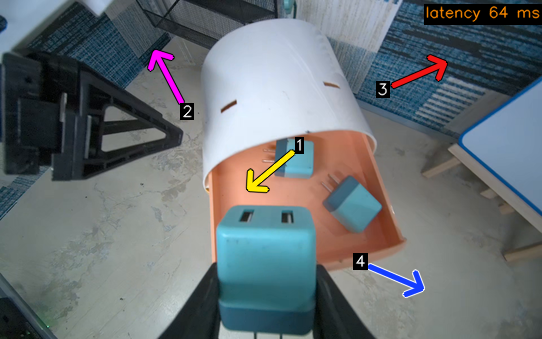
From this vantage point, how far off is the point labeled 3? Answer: Close to 36.3 cm.
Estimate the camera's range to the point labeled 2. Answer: About 65.8 cm from the camera.
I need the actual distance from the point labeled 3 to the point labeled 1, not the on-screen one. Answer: Around 43.6 cm, point to point.
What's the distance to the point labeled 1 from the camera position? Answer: Roughly 24.0 cm from the viewpoint.
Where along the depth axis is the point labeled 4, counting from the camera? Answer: The depth is 34.1 cm.
